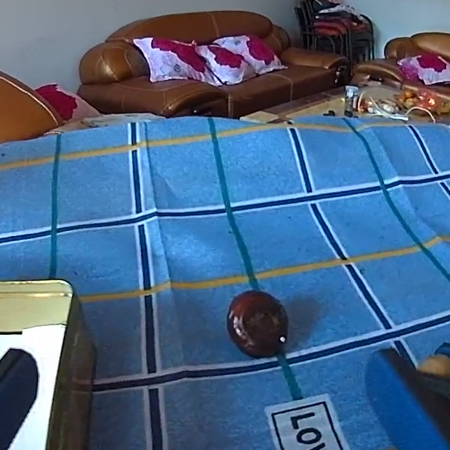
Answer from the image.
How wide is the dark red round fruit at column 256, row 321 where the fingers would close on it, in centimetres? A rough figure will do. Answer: 4 cm.
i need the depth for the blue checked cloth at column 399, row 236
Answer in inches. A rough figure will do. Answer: 12 in.
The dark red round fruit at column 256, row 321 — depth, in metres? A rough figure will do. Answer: 0.22 m.
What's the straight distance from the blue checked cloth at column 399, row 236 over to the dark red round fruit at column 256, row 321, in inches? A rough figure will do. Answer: 7 in.
